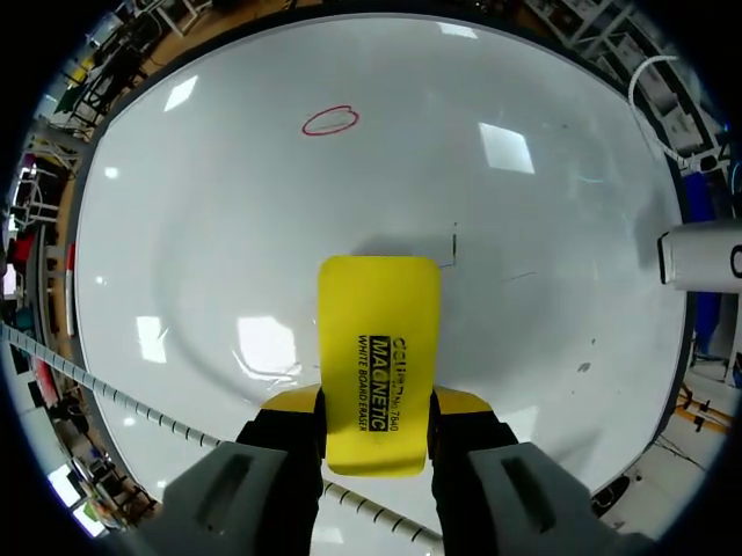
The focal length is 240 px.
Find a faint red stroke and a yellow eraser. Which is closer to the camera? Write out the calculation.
Faint red stroke: pixel (343, 109), depth: about 12.5 cm
Yellow eraser: pixel (379, 301), depth: about 9.8 cm
Comparison: 9.8 < 12.5
Closer: yellow eraser
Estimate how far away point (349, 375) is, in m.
0.096
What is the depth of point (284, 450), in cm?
6.1
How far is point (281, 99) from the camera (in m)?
0.124
